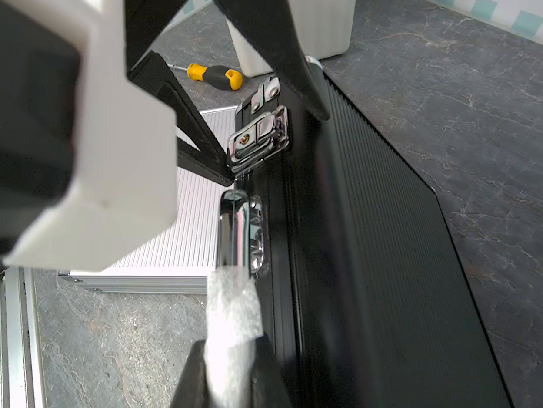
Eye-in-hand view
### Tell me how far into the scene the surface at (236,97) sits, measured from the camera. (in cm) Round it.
I'd estimate 46 centimeters.

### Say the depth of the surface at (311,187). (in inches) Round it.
Roughly 5 inches.

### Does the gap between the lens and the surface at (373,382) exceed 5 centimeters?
Yes.

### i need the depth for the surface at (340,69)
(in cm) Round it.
About 45 centimeters from the camera.

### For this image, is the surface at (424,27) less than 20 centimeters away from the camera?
No.

